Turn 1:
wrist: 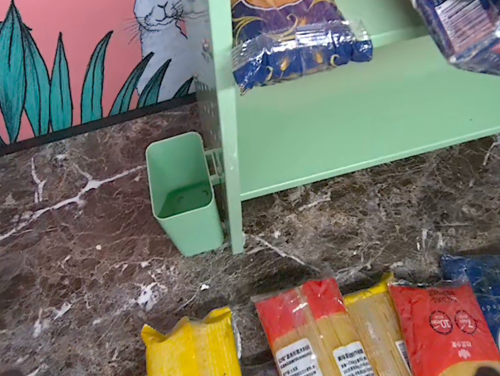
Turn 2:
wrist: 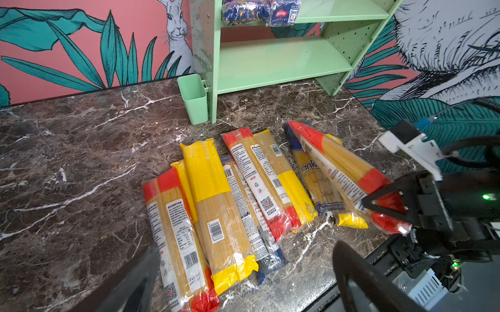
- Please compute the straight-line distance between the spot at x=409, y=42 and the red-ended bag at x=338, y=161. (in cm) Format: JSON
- {"result_cm": 57.0}
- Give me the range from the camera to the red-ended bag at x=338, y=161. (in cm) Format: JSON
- {"result_cm": 34.7}
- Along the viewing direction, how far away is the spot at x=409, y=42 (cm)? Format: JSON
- {"result_cm": 58.7}
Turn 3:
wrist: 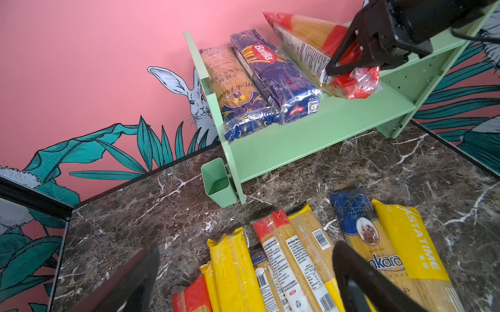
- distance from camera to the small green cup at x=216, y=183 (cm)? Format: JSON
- {"result_cm": 49.6}
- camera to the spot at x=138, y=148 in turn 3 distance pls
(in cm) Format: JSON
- {"result_cm": 55.9}
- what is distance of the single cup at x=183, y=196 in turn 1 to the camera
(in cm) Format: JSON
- {"result_cm": 52.1}
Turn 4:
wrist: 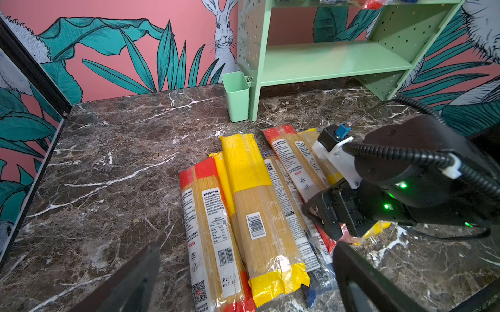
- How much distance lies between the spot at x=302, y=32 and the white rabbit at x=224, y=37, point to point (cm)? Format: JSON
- {"result_cm": 30.1}
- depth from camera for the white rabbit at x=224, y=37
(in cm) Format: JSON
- {"result_cm": 59.4}
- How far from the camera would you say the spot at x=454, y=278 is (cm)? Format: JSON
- {"result_cm": 30.1}
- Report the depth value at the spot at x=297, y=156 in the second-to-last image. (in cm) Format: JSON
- {"result_cm": 41.1}
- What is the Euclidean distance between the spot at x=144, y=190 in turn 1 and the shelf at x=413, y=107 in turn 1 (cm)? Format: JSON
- {"result_cm": 33.3}
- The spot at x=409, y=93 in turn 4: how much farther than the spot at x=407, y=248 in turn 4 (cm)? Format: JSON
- {"result_cm": 37.5}
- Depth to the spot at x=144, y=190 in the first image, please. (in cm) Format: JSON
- {"result_cm": 56.5}
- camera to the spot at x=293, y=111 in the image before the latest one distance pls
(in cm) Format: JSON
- {"result_cm": 25.0}
